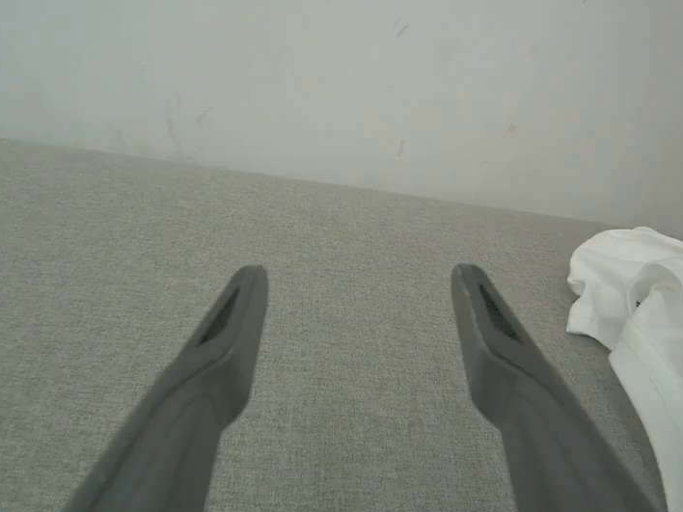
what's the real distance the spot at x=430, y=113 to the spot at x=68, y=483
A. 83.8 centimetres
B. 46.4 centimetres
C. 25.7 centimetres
B. 46.4 centimetres
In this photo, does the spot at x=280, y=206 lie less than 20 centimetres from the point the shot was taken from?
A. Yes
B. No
B. No
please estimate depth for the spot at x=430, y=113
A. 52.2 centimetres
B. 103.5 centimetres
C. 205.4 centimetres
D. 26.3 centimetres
A. 52.2 centimetres
